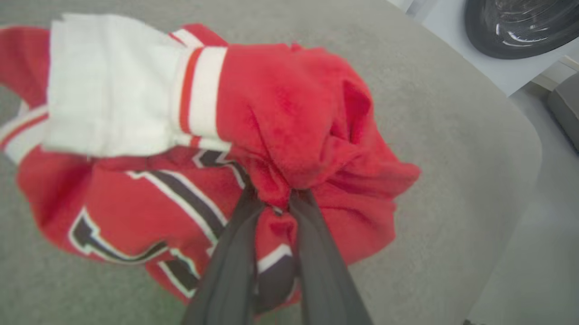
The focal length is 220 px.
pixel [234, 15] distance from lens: 24cm
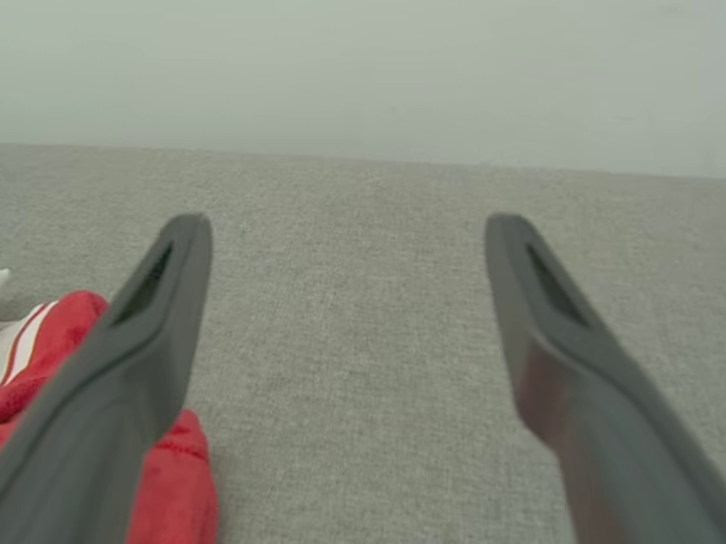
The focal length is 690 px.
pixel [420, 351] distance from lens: 31cm
